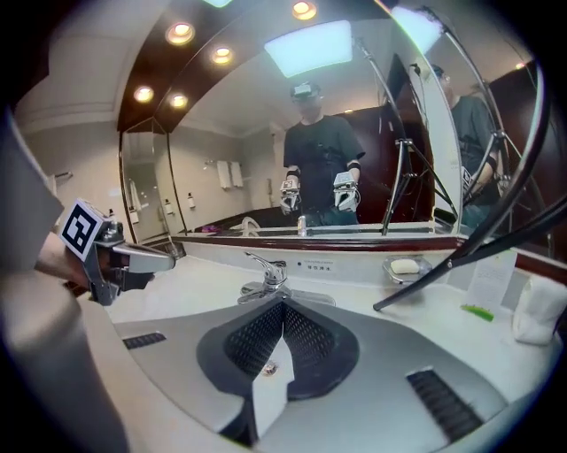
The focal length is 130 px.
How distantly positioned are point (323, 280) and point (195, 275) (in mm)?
514

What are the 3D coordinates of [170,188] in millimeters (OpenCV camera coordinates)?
(-1129, -408, 1056)

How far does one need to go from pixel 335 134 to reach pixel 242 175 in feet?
5.001

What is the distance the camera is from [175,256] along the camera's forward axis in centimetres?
71.7

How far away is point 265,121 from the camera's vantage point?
5.221 feet

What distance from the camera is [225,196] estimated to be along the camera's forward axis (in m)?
1.645

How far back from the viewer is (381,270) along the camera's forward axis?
27.6 centimetres

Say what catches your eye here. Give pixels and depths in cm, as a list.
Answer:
- soap bar [407, 264]: 20.9 cm

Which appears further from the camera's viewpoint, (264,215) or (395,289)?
(264,215)

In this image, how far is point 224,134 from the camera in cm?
157.0

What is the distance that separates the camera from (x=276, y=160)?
1.742 meters

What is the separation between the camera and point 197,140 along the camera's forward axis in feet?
4.134

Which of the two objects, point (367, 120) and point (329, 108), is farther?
point (329, 108)

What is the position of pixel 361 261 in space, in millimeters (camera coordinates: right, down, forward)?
(184, 78, 296)

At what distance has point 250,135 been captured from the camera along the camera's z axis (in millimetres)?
1758

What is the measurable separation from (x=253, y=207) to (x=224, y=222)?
1.894 ft

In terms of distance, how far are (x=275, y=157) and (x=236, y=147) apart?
2.131 ft

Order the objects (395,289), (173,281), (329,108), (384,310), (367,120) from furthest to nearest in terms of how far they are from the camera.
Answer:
(329,108) > (367,120) > (173,281) > (395,289) > (384,310)
